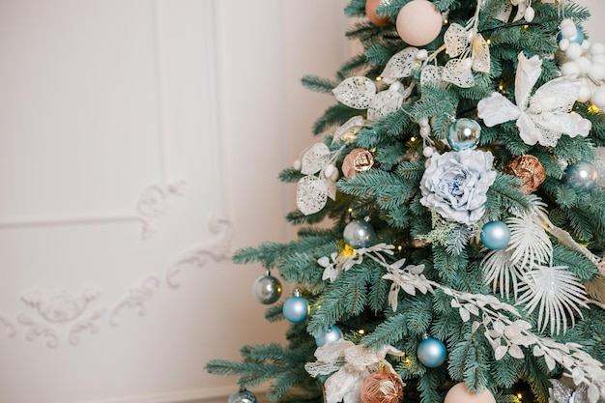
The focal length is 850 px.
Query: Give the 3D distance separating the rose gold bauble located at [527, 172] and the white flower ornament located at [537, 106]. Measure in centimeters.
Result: They're about 13.3 centimeters apart.
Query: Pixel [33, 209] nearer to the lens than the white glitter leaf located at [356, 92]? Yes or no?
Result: No.
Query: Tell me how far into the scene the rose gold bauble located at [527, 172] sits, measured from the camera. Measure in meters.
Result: Roughly 1.717 meters.
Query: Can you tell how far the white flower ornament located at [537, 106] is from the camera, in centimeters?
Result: 170.7 centimeters.
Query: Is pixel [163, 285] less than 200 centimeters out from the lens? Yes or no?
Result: No.
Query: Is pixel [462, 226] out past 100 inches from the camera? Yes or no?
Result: No.
